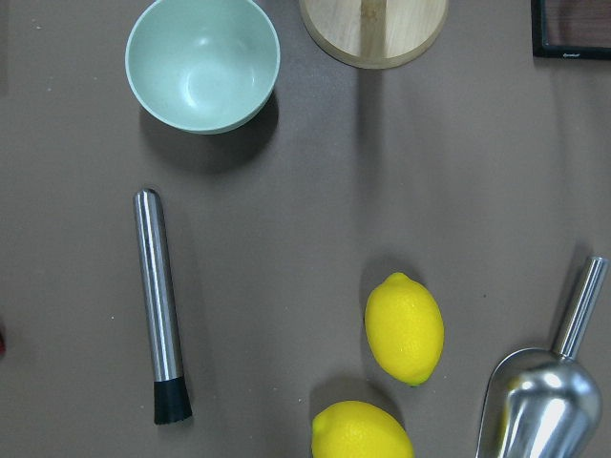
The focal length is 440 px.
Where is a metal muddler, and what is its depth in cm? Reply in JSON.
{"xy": [173, 407], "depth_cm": 37.4}
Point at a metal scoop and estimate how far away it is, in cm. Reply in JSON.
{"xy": [541, 405], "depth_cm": 37.7}
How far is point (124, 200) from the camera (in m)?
0.42
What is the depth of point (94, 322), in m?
0.41
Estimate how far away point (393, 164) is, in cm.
42.8
